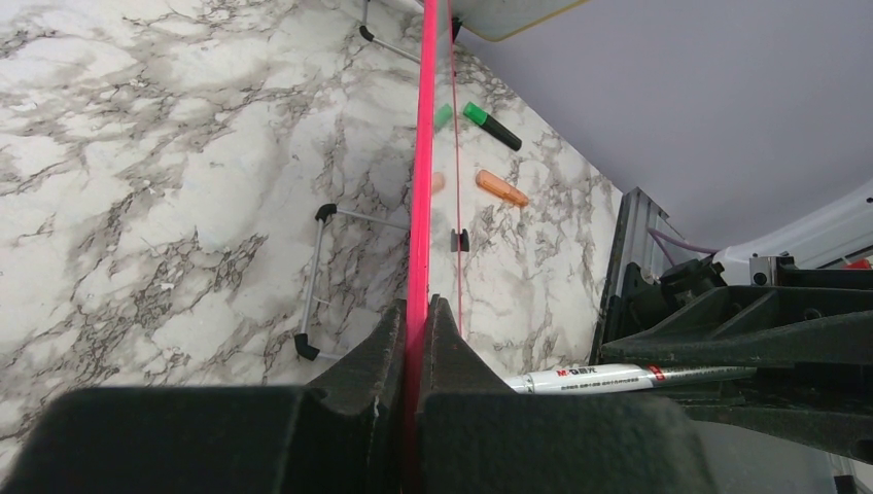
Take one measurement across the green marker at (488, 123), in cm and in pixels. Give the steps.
Actual span ≈ 10.4 cm
Endpoints: (465, 107), (520, 146)
Span in the image = √((520 − 465)² + (146 − 107)²) = 67 px
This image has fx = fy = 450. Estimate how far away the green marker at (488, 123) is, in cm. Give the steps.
Depth = focal length × actual span ÷ span in the image = 450 × 10.4 ÷ 67 = 69.9 cm
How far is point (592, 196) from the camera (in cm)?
76.4
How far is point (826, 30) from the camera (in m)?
0.61
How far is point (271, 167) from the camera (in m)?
0.44
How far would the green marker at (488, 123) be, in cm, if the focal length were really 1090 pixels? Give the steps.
Depth = focal length × actual span ÷ span in the image = 1090 × 10.4 ÷ 67 = 169.2 cm
